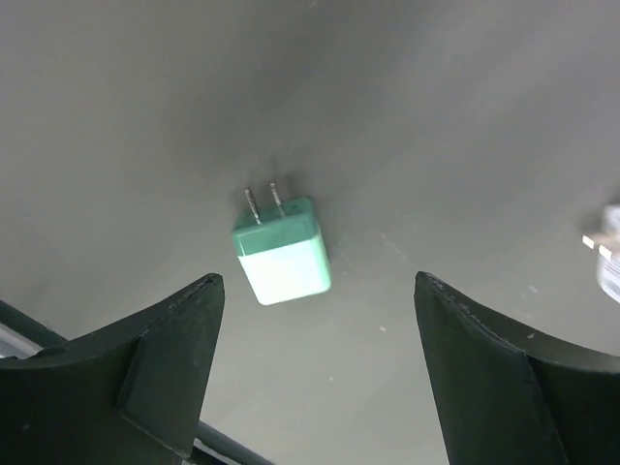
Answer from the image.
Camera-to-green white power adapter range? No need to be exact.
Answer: 18 centimetres.
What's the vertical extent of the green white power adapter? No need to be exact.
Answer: 3 centimetres.
